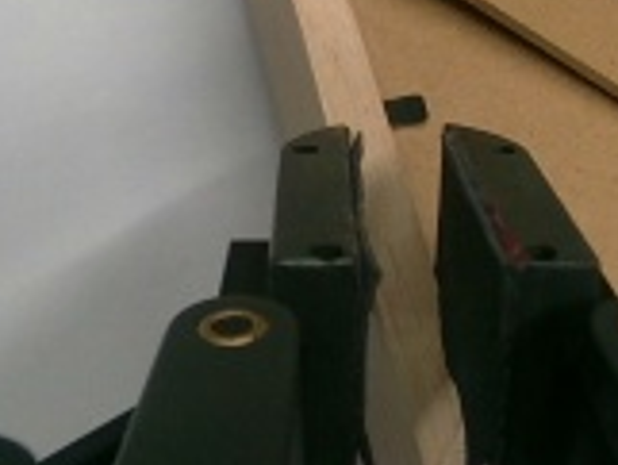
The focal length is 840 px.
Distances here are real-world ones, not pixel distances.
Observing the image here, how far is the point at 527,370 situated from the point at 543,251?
0.034 ft

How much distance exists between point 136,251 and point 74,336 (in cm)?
1.6

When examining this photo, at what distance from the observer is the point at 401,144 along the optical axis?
106mm

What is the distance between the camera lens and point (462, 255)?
0.278 ft

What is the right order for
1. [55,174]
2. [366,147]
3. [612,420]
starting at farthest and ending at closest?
[55,174], [366,147], [612,420]

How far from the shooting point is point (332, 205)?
0.258 ft

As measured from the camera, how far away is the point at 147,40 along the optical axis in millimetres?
146

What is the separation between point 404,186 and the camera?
98mm

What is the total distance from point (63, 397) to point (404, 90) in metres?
0.066

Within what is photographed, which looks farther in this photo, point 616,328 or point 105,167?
point 105,167

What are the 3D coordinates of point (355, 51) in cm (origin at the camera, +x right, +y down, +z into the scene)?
(0.6, -2.3, 10.3)

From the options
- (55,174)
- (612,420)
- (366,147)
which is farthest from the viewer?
(55,174)

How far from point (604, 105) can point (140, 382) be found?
0.078 m

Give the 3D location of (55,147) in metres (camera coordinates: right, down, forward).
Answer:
(-0.042, -0.014, 0.136)

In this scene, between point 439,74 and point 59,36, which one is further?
point 59,36

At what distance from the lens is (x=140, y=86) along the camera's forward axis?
143 mm

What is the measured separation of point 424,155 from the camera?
106 mm

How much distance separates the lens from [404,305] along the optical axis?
95 millimetres

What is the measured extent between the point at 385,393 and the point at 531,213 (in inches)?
1.13

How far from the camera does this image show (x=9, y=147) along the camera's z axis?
13.5 cm

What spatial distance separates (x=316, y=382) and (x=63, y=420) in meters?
0.062

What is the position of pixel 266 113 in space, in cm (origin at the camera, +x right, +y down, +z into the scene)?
(-0.7, -2.1, 14.6)

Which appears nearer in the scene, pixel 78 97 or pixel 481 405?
pixel 481 405
